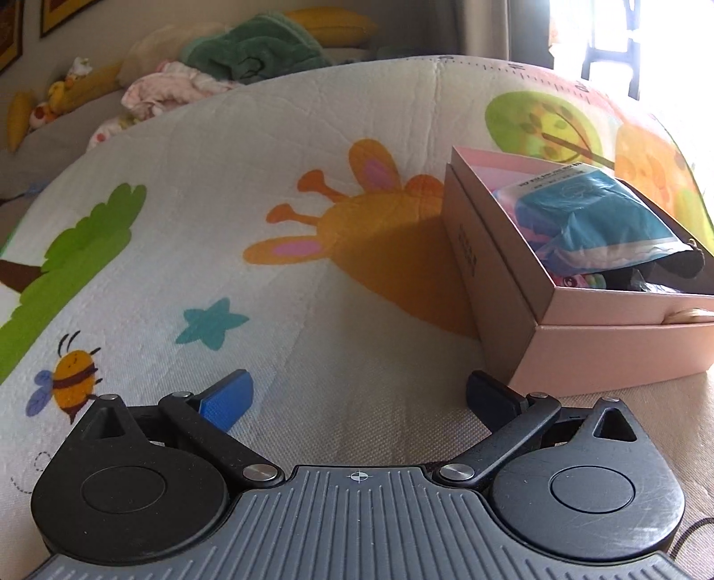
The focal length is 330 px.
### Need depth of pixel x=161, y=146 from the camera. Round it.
That's 0.32 m.

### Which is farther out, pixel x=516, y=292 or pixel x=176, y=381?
Pixel x=176, y=381 sits farther back.

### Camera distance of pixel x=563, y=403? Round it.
Somewhere near 0.14 m.

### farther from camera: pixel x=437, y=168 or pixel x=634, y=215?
Pixel x=437, y=168 is more distant.

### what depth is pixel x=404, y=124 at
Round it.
About 0.31 m from the camera.

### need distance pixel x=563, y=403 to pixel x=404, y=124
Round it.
About 0.29 m.

